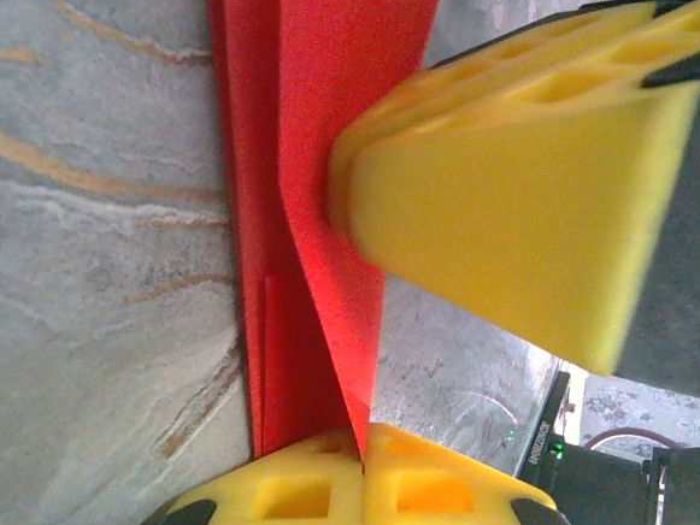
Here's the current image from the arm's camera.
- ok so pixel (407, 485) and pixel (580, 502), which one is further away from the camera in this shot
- pixel (580, 502)
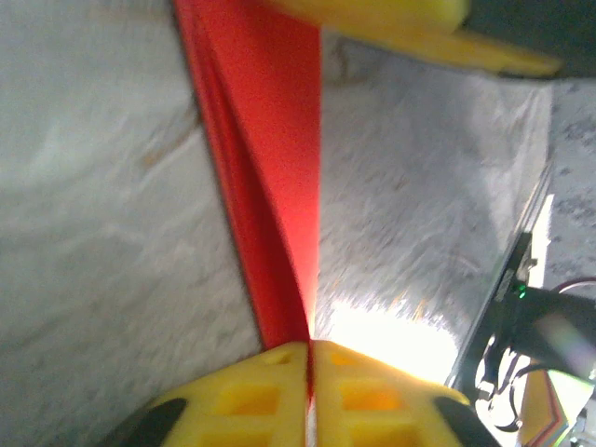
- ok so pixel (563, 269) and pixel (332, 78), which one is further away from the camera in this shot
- pixel (563, 269)
